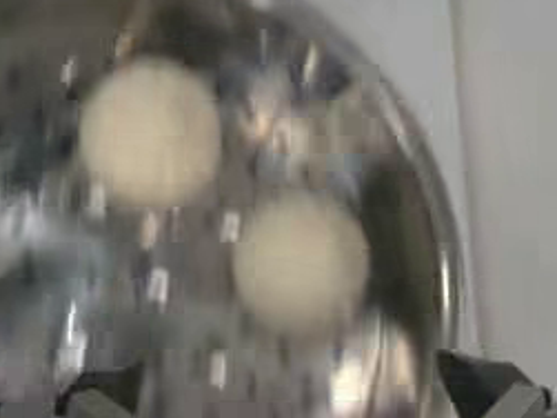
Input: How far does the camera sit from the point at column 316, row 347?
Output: 0.399m
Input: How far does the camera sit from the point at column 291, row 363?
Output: 0.396m
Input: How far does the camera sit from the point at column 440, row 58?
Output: 0.687m
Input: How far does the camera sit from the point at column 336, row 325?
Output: 0.391m
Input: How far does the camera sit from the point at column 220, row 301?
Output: 0.394m
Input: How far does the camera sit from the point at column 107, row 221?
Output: 0.375m
